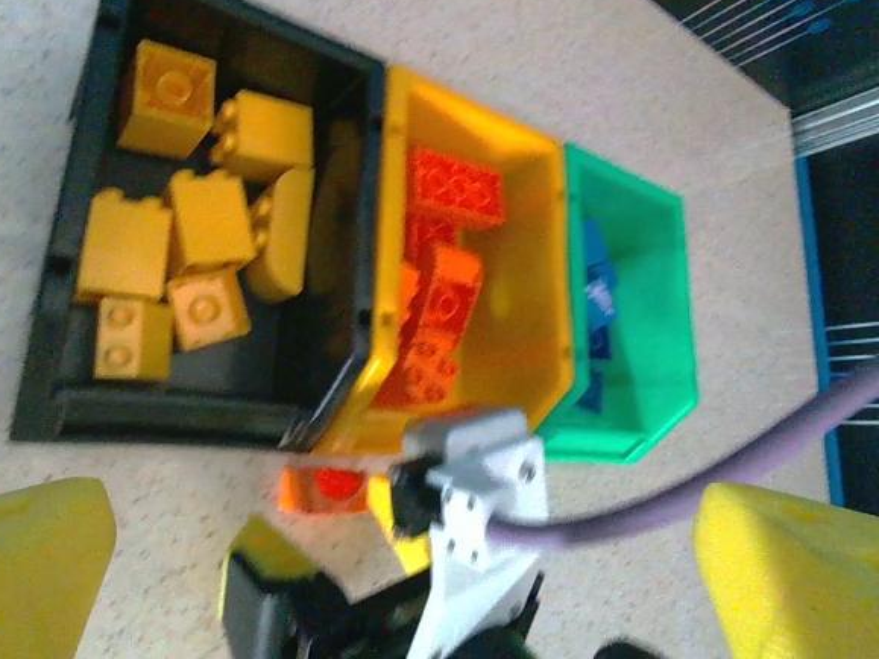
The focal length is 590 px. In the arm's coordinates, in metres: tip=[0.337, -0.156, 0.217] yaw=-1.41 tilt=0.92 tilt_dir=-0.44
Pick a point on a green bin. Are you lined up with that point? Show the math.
Green bin: at (652, 310)
Spot straight below the gripper: (125, 466)
Offset right in the image ≈ 0.307 m
Offset up in the image ≈ 0.097 m
Image right, in the arm's axes = (cos(yaw), sin(yaw)) = (cos(-1.41), sin(-1.41)) = (0.160, -0.987)
Image up, in the arm's axes = (-sin(yaw), cos(yaw)) = (0.987, 0.160)
Move = offset right * image right + offset up * image up = 0.307 * (0.160, -0.987) + 0.097 * (0.987, 0.160) = (0.145, -0.287) m
New position = tip + move = (0.337, -0.156) + (0.145, -0.287) = (0.482, -0.443) m
Length of the move = sqrt(0.145^2 + (-0.287)^2) = 0.322 m
Lined up (within 0.02 m)? 0.322 >= 0.02, so no
